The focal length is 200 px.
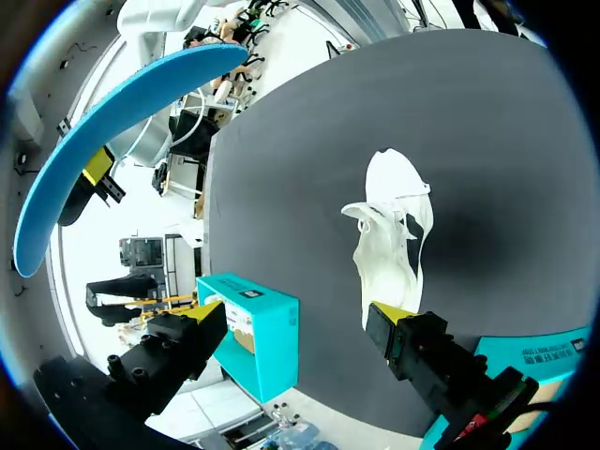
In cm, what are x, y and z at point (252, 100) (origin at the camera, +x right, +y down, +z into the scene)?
(-58.1, -165.1, 209.9)

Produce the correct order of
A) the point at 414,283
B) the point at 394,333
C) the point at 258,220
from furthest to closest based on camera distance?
the point at 258,220
the point at 414,283
the point at 394,333

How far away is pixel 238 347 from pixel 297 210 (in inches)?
22.93

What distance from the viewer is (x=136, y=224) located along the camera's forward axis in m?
2.129

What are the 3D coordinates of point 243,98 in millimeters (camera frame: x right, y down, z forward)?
(-751, -1794, 2210)

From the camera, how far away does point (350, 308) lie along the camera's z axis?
376 mm

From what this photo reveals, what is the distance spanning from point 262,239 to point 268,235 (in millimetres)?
29

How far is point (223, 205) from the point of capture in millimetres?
759

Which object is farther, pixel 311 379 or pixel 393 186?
pixel 311 379

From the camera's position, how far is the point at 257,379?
47.6 cm

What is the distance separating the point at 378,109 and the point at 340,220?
0.252 meters

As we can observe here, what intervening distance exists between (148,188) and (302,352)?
2976 mm

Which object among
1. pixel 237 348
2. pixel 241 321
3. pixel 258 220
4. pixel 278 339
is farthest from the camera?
pixel 237 348

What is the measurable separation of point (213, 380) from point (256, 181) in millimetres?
3277

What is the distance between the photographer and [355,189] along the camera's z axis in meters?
0.373

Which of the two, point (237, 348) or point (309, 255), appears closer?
point (309, 255)

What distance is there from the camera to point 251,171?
62.0 centimetres

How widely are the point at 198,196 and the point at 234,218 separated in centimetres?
263.4

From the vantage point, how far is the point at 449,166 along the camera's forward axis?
0.246m

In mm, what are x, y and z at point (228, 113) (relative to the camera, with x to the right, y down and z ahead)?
(-1050, -1743, 2479)

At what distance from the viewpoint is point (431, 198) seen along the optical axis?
0.893ft

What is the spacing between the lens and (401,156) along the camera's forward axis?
0.268m
